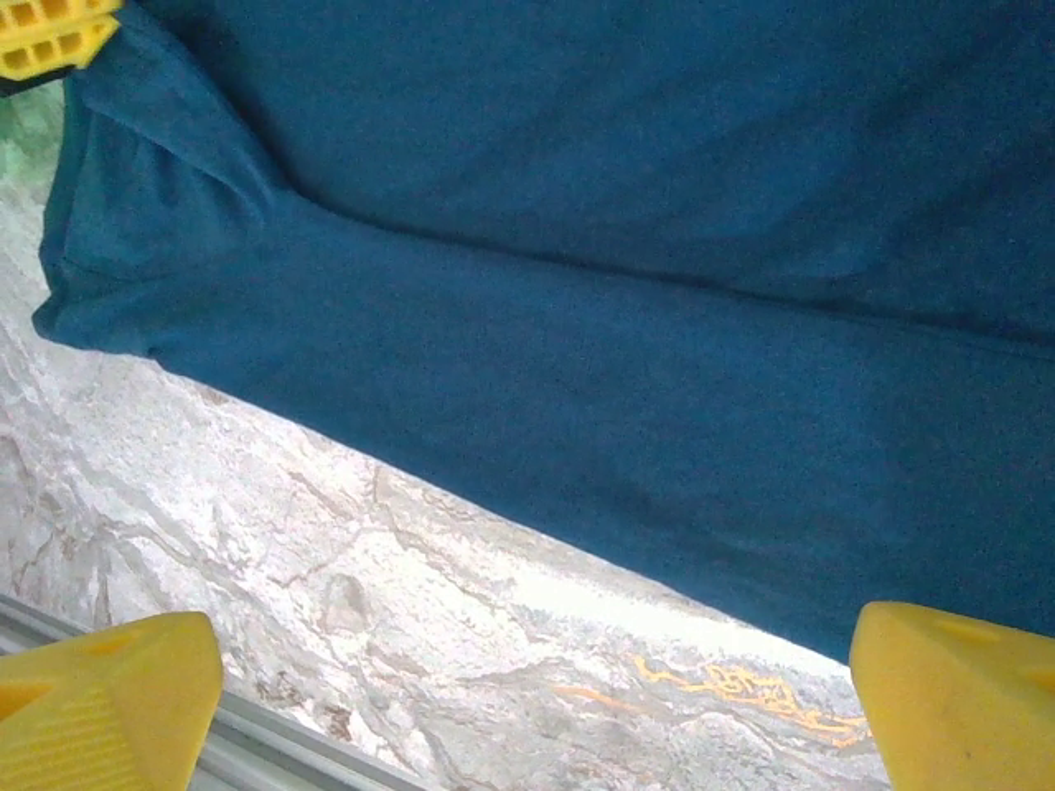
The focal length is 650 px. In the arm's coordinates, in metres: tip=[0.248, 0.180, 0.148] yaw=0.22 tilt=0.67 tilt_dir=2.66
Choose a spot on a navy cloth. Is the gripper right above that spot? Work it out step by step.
Navy cloth: at (683, 280)
Going straight down, the gripper lands at: (746, 495)
Offset right in the image ≈ -0.020 m
Offset up in the image ≈ 0.069 m
Image right, in the arm's axes = (cos(yaw), sin(yaw)) = (cos(0.22), sin(0.22)) = (0.976, 0.218)
Image up, in the arm's axes = (-sin(yaw), cos(yaw)) = (-0.218, 0.976)
Move = offset right · image right + offset up · image up = -0.020 · (0.976, 0.218) + 0.069 · (-0.218, 0.976) = (-0.035, 0.063) m
Goal = tip + move = (0.248, 0.180) + (-0.035, 0.063) = (0.213, 0.243) m
Length of the move = √((-0.035)² + 0.063²) = 0.072 m
Lined up (within 0.02 m)? 0.072 ≥ 0.02, so no
